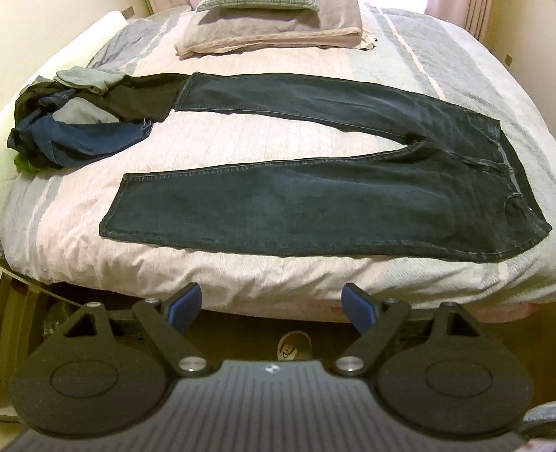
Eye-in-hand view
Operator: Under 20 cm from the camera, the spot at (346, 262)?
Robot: no
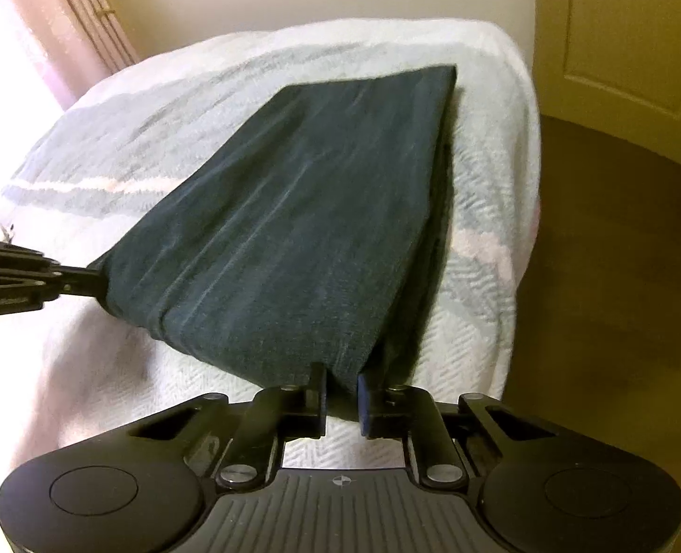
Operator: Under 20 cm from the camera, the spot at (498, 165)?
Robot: no
